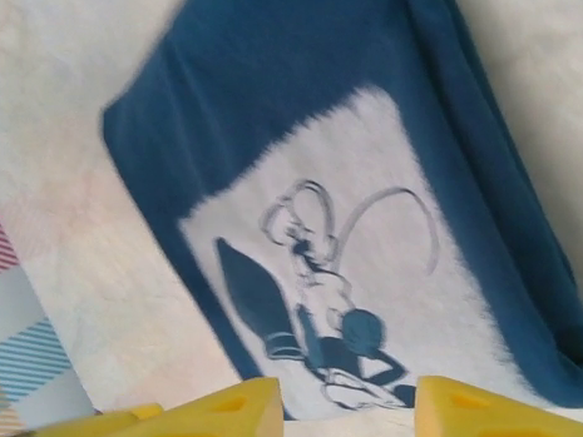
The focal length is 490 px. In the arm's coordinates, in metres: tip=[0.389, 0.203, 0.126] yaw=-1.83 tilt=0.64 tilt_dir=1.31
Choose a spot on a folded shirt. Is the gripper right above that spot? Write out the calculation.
Folded shirt: at (345, 167)
Where the gripper would land: (504, 232)
Error right in the image ≈ -0.065 m
Error up in the image ≈ 0.007 m
Image right, in the arm's axes = (cos(yaw), sin(yaw)) = (cos(-1.83), sin(-1.83)) = (-0.256, -0.967)
Image up, in the arm's axes = (-sin(yaw), cos(yaw)) = (0.967, -0.256)
Move = error right × image right + error up × image up = -0.065 × (-0.256, -0.967) + 0.007 × (0.967, -0.256) = (0.023, 0.061) m
Target = tip + move = (0.389, 0.203) + (0.023, 0.061) = (0.412, 0.264) m
Distance to move = √(0.023² + 0.061²) = 0.065 m
Lined up (within 0.02 m)? 0.065 ≥ 0.02, so no
